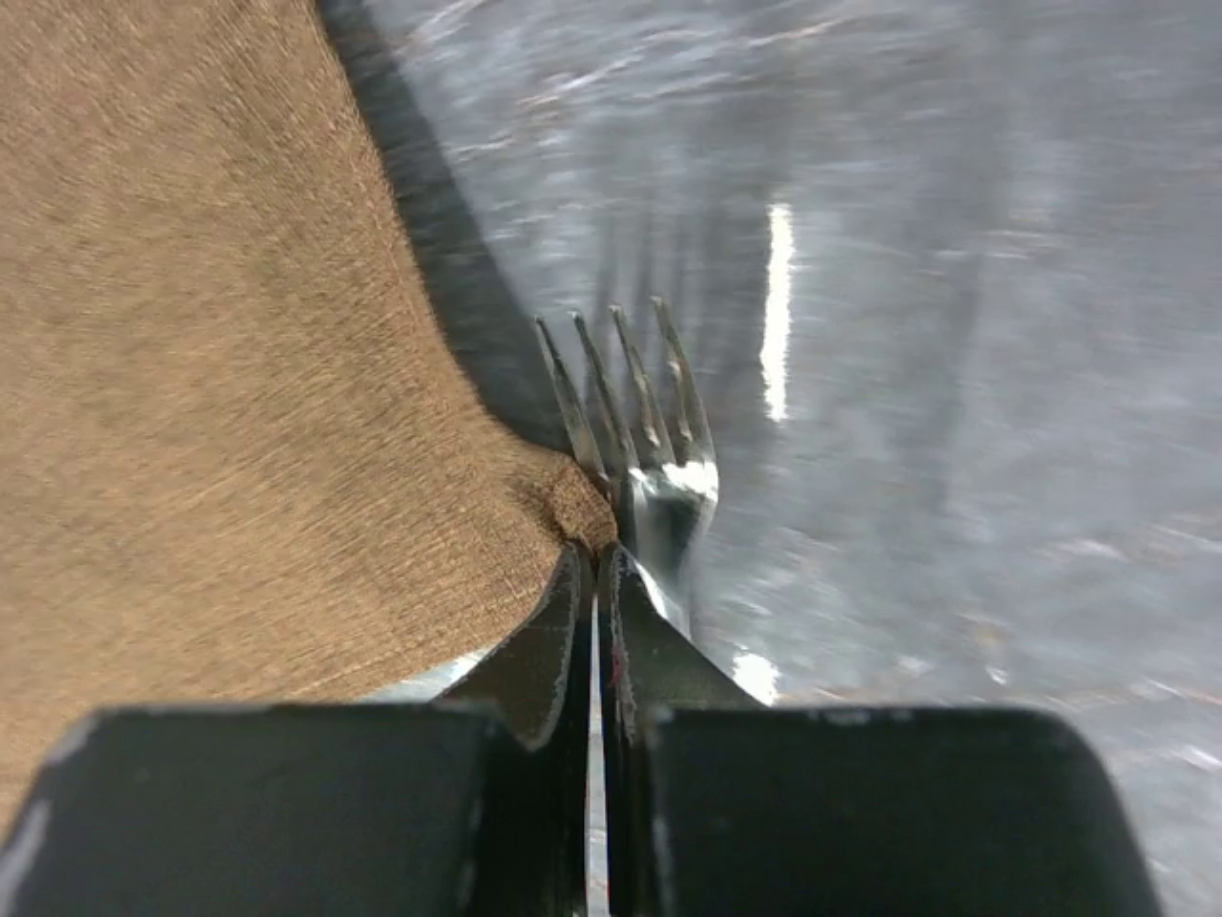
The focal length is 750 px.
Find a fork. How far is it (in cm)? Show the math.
Position in the image: (659, 486)
Opposite edges: (594, 483), (713, 446)
Size in pixels = √((713 − 594)² + (483 − 446)²) = 125 px
Physical size ≈ 2.5 cm
Depth = focal length × physical size ÷ size in pixels = 750 × 2.5 ÷ 125 = 15.0 cm
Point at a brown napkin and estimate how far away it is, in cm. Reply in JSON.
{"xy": [264, 497], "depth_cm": 16.0}
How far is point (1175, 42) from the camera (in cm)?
11.3
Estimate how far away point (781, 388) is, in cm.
14.2
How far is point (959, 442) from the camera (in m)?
0.14
